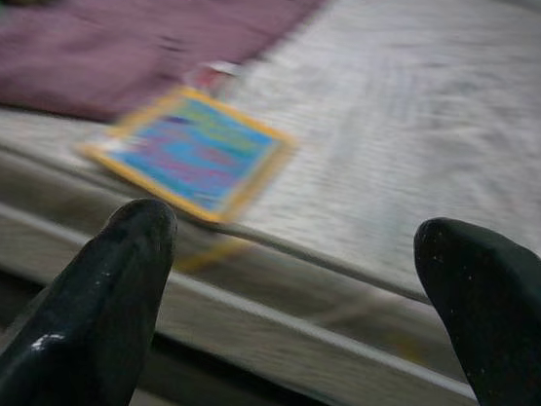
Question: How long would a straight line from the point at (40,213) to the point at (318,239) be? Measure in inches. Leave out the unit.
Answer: 11.5

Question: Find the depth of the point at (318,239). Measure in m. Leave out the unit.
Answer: 0.388

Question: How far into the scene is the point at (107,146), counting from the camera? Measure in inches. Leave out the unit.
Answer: 16.0

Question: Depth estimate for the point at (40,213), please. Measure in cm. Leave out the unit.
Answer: 42.1

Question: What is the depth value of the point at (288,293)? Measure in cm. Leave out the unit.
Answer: 37.5

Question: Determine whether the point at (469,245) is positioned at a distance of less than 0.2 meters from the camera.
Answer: yes

